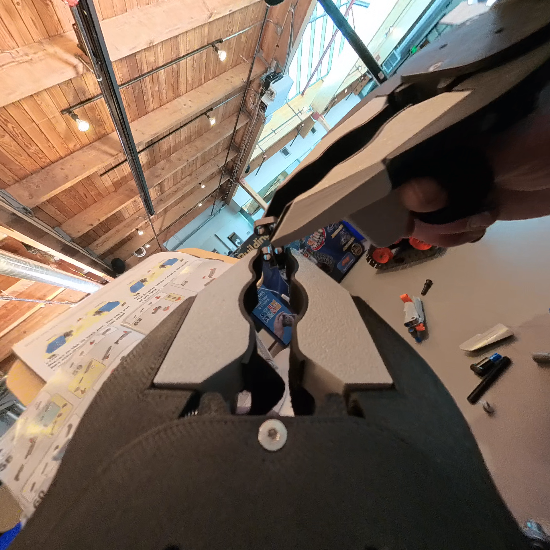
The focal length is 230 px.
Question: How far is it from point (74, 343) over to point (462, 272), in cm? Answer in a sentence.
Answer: Point (462, 272) lies at a distance from point (74, 343) of about 53.3 cm.

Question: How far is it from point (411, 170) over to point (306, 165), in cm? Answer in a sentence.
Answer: Point (306, 165) lies at a distance from point (411, 170) of about 6.0 cm.

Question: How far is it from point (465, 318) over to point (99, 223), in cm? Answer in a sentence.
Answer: Point (99, 223) lies at a distance from point (465, 318) of about 569.7 cm.

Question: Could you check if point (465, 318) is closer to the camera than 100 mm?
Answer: No

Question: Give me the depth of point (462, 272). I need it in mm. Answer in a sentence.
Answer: The distance from the camera to point (462, 272) is 294 mm.

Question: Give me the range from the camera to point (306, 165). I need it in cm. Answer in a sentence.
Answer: The camera is separated from point (306, 165) by 13.8 cm.

